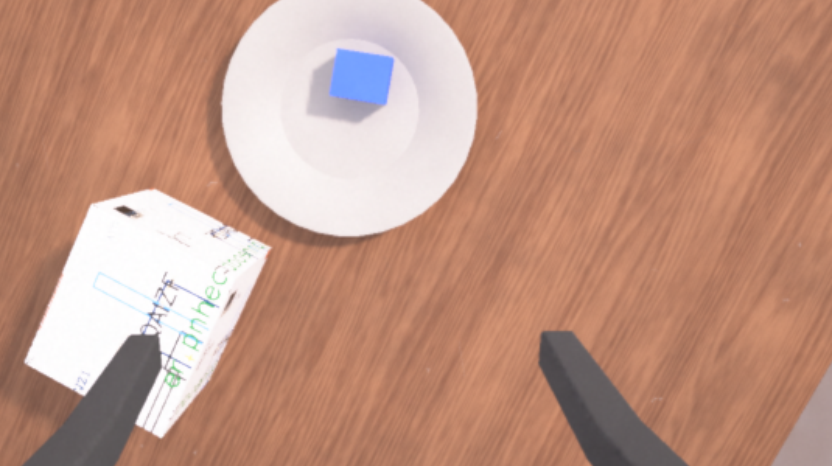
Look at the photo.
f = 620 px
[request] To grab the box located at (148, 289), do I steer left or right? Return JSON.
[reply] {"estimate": "left"}
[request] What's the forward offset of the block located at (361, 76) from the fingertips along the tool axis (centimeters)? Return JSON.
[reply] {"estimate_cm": 25}
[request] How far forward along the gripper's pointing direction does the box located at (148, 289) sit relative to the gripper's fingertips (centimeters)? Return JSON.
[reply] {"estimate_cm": 18}
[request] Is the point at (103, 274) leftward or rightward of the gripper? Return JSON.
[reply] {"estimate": "left"}
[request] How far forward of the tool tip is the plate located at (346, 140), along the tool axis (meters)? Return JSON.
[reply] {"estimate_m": 0.26}
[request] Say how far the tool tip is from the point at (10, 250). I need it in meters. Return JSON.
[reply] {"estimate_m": 0.38}
